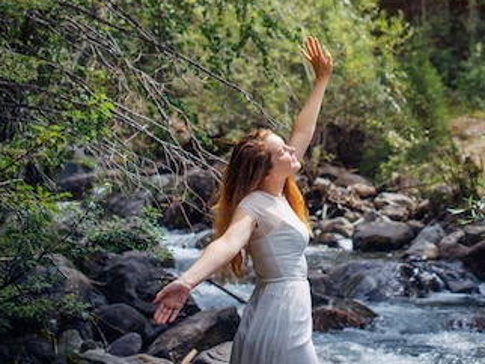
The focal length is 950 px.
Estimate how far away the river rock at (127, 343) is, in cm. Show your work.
Edge pixels: (106, 351), (142, 339)
Real span ≈ 34.2 cm
Span in the image = √((142 − 106)² + (351 − 339)²) = 38 px
Distance from the camera = focal length × real span / span in the image = 950 × 34.2 / 38 = 855.0 cm
